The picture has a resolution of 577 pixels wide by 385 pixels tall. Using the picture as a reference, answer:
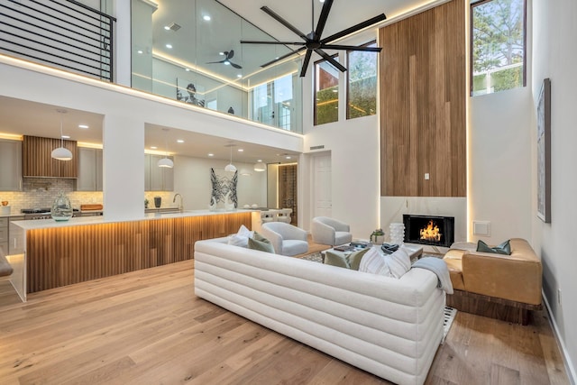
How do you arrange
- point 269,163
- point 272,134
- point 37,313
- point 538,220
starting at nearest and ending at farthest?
point 37,313 < point 538,220 < point 272,134 < point 269,163

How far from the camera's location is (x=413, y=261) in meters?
4.42

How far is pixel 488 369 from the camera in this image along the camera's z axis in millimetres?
2102

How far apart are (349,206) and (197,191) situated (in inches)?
197

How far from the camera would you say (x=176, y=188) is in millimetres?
8547

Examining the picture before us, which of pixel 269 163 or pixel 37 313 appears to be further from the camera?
pixel 269 163

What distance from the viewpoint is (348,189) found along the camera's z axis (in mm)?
7320

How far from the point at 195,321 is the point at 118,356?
0.74 m

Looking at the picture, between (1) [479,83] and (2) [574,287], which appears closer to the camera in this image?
(2) [574,287]

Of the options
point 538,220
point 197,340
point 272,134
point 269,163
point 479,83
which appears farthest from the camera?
point 269,163

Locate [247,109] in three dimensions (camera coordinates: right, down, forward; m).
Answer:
(-1.03, -2.09, 6.90)

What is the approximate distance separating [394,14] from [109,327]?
776 cm

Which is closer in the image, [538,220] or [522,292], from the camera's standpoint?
[522,292]

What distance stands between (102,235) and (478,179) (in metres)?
6.82

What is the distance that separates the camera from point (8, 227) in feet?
18.0

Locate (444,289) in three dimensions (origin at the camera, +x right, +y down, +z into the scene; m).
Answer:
(1.27, 0.79, 2.23)

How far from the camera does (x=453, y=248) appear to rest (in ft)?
14.7

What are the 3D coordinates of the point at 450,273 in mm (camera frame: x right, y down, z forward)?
(1863, 934, 3152)

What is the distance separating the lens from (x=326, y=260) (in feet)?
8.09

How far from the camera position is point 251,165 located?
1091 cm

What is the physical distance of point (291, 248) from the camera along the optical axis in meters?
4.49

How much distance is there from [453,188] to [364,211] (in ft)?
6.77

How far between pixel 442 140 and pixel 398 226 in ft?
6.74
